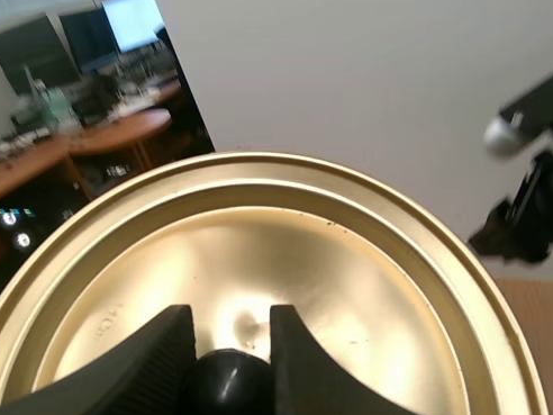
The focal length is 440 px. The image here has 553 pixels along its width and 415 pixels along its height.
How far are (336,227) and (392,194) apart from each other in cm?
2.3

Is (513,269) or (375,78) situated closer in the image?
(375,78)

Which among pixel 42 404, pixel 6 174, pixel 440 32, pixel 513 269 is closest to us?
pixel 42 404

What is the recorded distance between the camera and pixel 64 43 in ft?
8.825

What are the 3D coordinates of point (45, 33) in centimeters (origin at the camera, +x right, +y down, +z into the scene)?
(-130.6, -98.6, 246.8)

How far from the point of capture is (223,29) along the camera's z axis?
59.5 cm

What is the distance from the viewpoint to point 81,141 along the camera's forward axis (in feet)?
7.344

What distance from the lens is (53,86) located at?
2.564 m

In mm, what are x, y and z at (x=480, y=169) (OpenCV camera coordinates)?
(258, -48, 550)

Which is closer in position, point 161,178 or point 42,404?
point 42,404

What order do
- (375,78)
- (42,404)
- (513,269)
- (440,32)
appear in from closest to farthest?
(42,404) → (440,32) → (375,78) → (513,269)

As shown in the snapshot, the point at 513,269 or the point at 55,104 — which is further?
the point at 55,104

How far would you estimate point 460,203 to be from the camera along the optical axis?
587 millimetres

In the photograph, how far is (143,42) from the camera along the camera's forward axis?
3.507 metres

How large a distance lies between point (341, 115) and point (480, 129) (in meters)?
0.175

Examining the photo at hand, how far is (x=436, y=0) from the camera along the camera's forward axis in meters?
0.467

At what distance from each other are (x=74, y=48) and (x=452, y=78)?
2880mm

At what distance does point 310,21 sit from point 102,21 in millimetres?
3098

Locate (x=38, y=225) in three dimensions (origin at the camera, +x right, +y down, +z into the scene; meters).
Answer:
(-1.184, 0.090, 2.171)

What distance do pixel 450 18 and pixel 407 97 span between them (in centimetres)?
10.0

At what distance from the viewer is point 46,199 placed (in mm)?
2171

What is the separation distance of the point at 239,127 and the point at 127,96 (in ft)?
8.154

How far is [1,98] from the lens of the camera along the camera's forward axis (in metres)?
2.576
